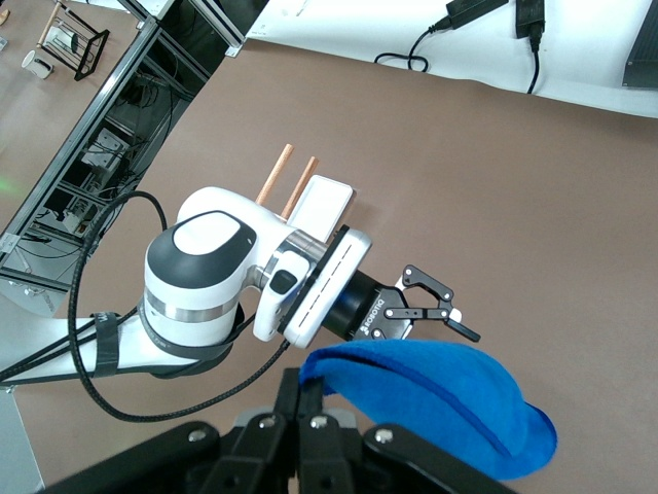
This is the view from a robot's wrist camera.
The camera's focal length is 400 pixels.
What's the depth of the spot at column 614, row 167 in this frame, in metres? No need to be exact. 0.56 metres or so.
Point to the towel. column 443, row 396
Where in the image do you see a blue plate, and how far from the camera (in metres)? This photo doesn't show any blue plate.
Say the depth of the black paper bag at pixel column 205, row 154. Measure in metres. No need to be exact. This photo doesn't show any black paper bag.
